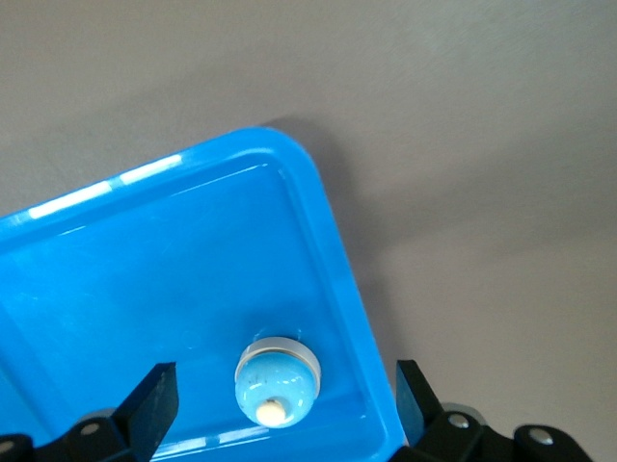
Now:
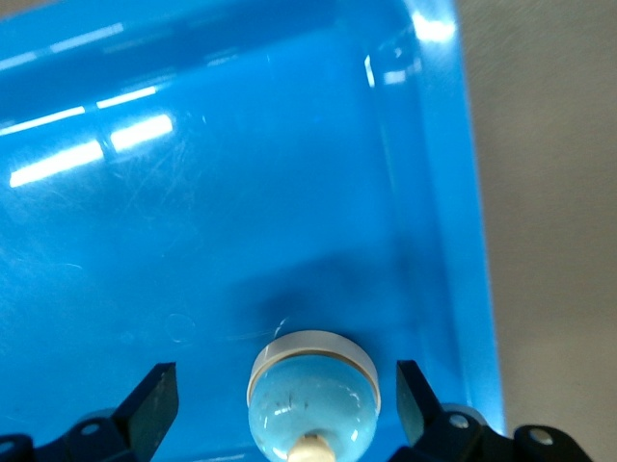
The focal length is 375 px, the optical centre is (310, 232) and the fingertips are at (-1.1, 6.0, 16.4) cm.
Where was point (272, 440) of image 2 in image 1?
[248, 405]
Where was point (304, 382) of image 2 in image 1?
[267, 368]
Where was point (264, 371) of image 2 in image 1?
[245, 362]
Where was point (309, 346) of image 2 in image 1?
[272, 347]
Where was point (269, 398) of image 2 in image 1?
[245, 379]
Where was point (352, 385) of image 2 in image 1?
[297, 370]
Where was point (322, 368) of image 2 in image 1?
[278, 360]
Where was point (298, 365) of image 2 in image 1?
[263, 358]
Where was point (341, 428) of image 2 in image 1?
[290, 396]
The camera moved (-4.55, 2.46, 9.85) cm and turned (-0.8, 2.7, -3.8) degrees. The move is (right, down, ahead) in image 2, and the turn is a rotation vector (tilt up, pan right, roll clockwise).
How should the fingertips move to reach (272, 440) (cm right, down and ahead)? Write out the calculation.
Same point in image 1: (248, 405)
Lens distortion: small
With the camera's turn undone = (248, 405) rotated by (0.8, -2.7, 3.8) degrees = (219, 395)
Disparity in x = 219 − 272 = -53 px
Pixels from centre = 219 − 310 = -91 px
Depth = (focal length × move right − pixels from centre × move ahead) ÷ disparity = (375 × (-4.55) − (-91) × 9.85) ÷ (-53) = (-1706.25 − (-896.35)) ÷ (-53) = -809.9 ÷ (-53) = 15.3 cm
Right of the camera ≈ -1.6 cm
Down from the camera ≈ 8.6 cm
From the fingertips = (right, down, depth) − fingertips = (-1.6, 8.6, 15.3) − (-1.1, 6.0, 16.4) = (-0.5, 2.6, -1.1) cm
Between the fingers? no
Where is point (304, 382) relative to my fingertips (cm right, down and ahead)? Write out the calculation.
Same point in image 1: (267, 368)
Lens distortion: small
With the camera's turn undone = (267, 368) rotated by (0.8, -2.7, 3.8) degrees = (240, 359)
Disparity in x = 240 − 304 = -64 px
Pixels from centre = 240 − 310 = -70 px
Depth = (focal length × move right − pixels from centre × move ahead) ÷ disparity = (375 × (-4.55) − (-70) × 9.85) ÷ (-64) = (-1706.25 − (-689.5)) ÷ (-64) = -1016.75 ÷ (-64) = 15.9 cm
Right of the camera = (x − centre x) × depth ÷ focal length = (304 − 310) × 15.9 ÷ 375 = -0.3 cm
Down from the camera = (y − centre y) × depth ÷ focal length = (382 − 232) × 15.9 ÷ 375 = 6.4 cm
From the fingertips = (right, down, depth) − fingertips = (-0.3, 6.4, 15.9) − (-1.1, 6.0, 16.4) = (0.8, 0.4, -0.5) cm
Between the fingers? yes
